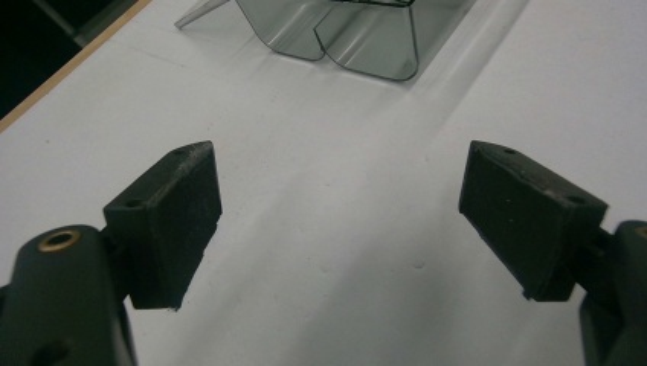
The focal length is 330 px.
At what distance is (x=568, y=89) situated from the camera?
13.8cm

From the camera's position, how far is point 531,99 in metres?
0.142

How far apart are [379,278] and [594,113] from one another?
10.7 cm

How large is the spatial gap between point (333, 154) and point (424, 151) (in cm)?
4.3

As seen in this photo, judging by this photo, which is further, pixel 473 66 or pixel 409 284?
pixel 473 66

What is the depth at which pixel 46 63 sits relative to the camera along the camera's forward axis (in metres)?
1.281

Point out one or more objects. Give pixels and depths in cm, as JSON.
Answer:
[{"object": "box", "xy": [342, 35], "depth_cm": 18.9}]

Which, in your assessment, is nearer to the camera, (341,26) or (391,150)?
(391,150)

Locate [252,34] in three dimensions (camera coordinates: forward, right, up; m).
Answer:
(0.249, -0.054, 0.113)

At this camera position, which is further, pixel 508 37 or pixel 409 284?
pixel 508 37

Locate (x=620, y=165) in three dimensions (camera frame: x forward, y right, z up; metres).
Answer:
(0.117, 0.105, 0.007)

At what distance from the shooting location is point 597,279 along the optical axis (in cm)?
6.6

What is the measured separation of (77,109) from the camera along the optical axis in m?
0.285

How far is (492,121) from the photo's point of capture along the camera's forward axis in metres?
0.143

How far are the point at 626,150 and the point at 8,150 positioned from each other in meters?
0.419

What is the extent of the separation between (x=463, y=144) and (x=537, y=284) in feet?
0.259

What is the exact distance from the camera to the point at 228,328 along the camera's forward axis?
0.135m

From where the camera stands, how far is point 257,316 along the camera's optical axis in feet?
0.439
